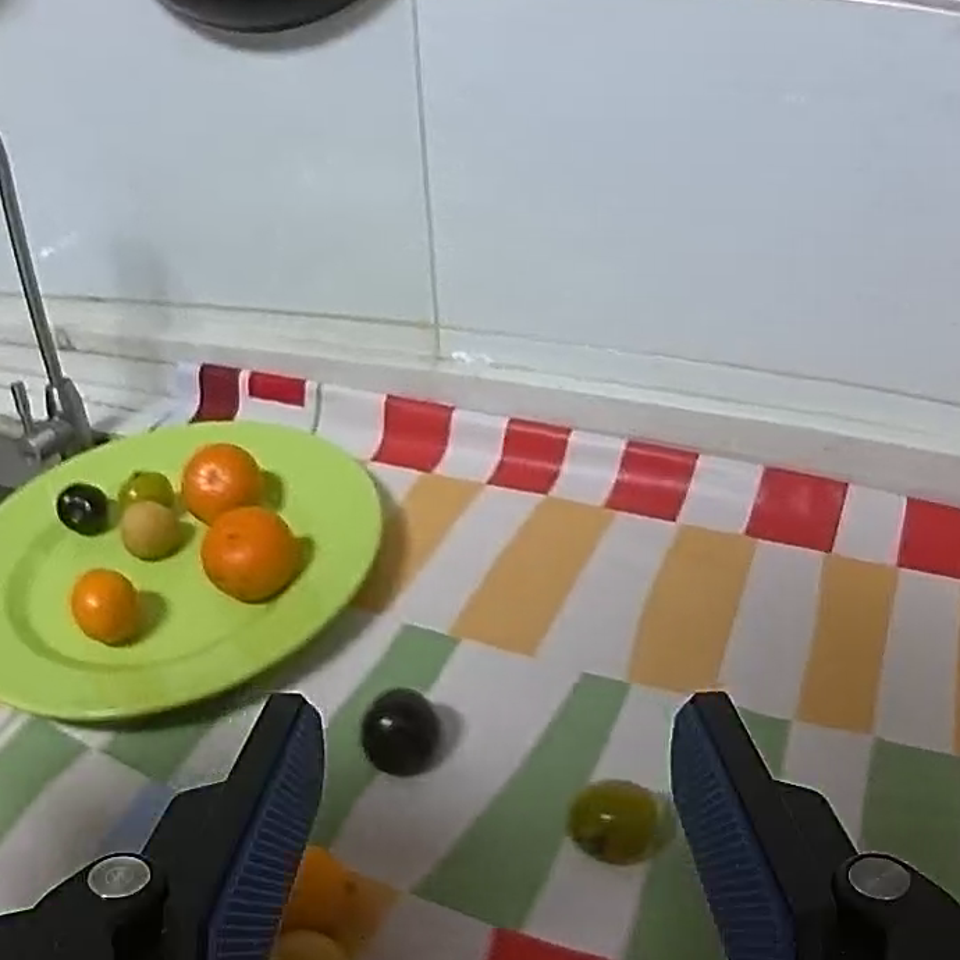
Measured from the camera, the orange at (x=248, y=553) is 34.6 centimeters away.
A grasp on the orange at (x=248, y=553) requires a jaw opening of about 4.2 centimeters.
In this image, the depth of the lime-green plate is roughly 32.7 centimeters.
